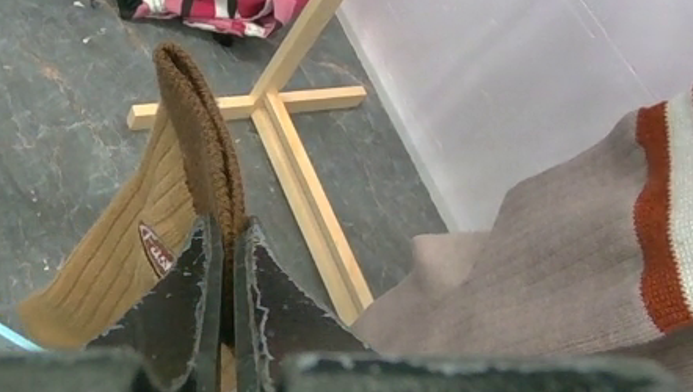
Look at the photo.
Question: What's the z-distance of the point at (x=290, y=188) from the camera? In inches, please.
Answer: 25.7 inches

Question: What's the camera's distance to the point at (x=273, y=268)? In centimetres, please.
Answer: 10.9 centimetres

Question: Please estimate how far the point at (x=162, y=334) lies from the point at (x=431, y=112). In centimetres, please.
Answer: 71.6 centimetres

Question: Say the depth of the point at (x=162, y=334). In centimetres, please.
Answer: 8.2 centimetres

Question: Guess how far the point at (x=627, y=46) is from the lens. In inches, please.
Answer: 23.9 inches

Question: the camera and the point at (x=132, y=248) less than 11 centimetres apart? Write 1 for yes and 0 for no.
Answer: 0

